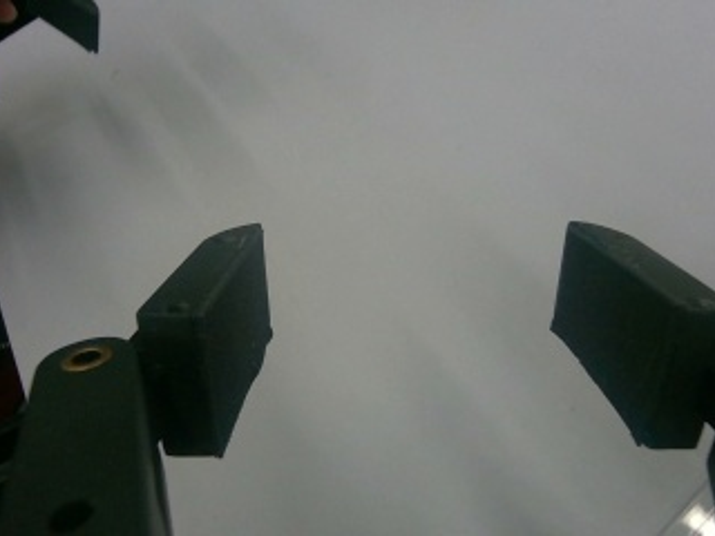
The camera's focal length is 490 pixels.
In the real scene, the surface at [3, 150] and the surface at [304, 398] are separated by 31.7 cm, point to point.
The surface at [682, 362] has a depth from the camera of 7.3 cm.
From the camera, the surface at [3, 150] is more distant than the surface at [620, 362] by 27.9 cm.
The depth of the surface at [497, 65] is 26.8 cm.
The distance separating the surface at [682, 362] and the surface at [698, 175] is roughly 17.0 cm.
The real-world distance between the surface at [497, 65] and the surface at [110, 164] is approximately 24.8 cm.
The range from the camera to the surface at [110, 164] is 32.0 cm.
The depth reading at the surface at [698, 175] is 20.2 cm.
